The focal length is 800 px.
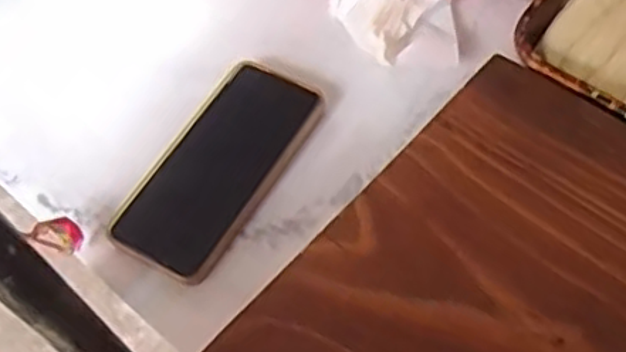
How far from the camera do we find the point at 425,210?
0.47 metres

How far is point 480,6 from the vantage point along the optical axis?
61.8 cm

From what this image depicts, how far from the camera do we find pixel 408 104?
57.0 cm

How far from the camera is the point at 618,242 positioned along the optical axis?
440 millimetres

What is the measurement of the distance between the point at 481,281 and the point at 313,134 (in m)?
0.18

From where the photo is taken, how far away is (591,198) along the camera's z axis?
0.46m

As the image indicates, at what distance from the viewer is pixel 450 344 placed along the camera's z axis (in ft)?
1.39

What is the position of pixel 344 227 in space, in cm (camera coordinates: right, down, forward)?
(2.0, 3.1, 47.8)

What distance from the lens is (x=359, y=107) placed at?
0.58 m

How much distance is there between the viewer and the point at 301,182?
21.91 inches

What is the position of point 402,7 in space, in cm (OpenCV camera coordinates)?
(6.9, -12.8, 59.5)

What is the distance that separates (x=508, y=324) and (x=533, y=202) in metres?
0.08

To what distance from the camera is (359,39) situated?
0.60 metres

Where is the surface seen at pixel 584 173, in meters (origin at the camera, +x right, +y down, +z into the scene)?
(0.164, -0.001, 0.466)

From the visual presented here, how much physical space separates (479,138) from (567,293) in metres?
0.11

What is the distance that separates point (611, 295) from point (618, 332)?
0.069 feet
